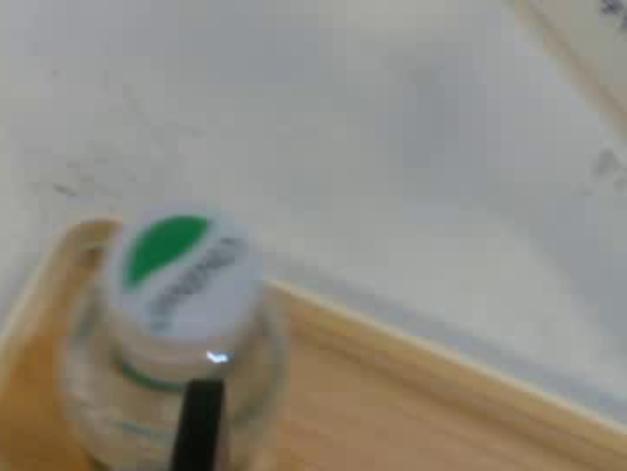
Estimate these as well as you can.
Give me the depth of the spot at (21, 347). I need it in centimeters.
Roughly 39.7 cm.
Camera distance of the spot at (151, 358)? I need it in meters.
Roughly 0.216 m.
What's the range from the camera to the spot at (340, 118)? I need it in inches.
Roughly 17.6 in.
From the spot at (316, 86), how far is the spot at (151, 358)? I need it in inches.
Roughly 9.9 in.
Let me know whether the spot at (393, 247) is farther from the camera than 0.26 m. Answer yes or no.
Yes.
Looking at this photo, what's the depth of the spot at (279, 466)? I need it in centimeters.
Roughly 39.4 cm.
